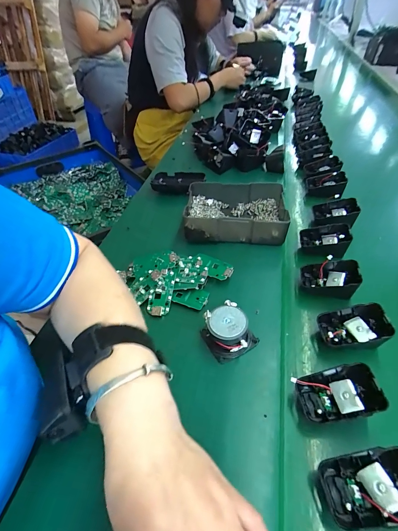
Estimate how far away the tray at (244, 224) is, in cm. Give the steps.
Edges: (183, 215), (289, 216)
Real span ≈ 18.0 cm
Span in the image = √((289 - 183)² + (216 - 215)²) = 106 px
Focal length ≈ 280 px
Depth = focal length · real span / span in the image = 280 · 18.0 / 106 = 47.5 cm
